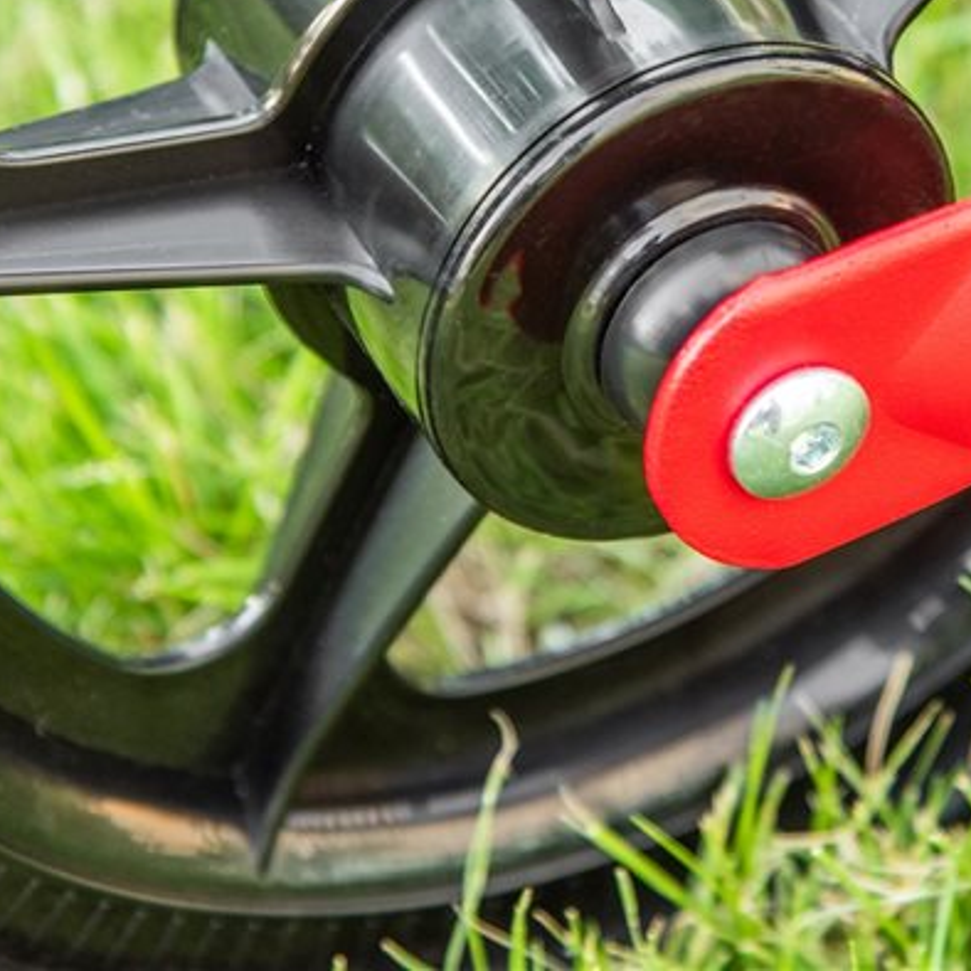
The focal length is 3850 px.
Depth of the silver screw from the viewer? A rough figure will do.
=> 36 centimeters
Looking at this photo, what's the depth of the wheel hub? A rough figure will do.
=> 36 centimeters
Is the spot at (422, 28) nearer than 78 centimeters to the camera or not?
=> Yes
distance the spot at (797, 181) and the wheel hub near (548, 139)
A rough figure will do.
=> 3 centimeters
Checking: how far is the spot at (585, 277) from my camera right now? A rough figure will do.
=> 36 centimeters
